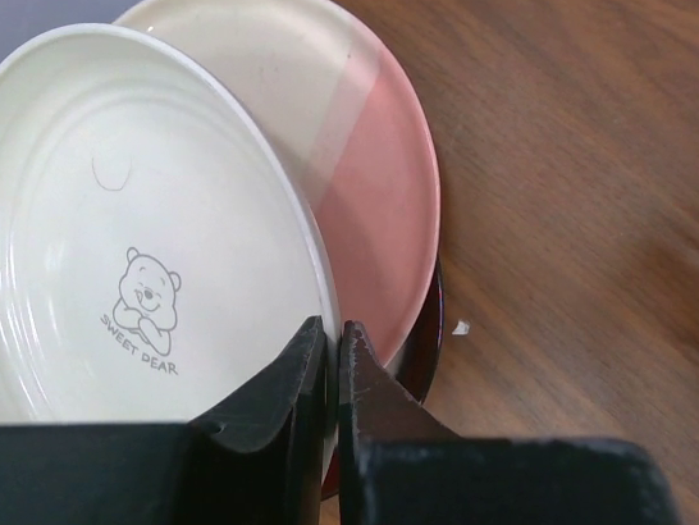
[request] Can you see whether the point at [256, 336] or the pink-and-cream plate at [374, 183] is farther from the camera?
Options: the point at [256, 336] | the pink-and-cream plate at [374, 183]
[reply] the pink-and-cream plate at [374, 183]
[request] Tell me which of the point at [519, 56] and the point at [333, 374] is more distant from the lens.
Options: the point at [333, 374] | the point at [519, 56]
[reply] the point at [519, 56]
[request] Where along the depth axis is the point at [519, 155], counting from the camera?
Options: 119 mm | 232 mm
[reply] 232 mm
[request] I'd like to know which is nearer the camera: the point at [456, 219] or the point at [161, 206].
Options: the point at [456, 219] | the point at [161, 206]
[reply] the point at [161, 206]
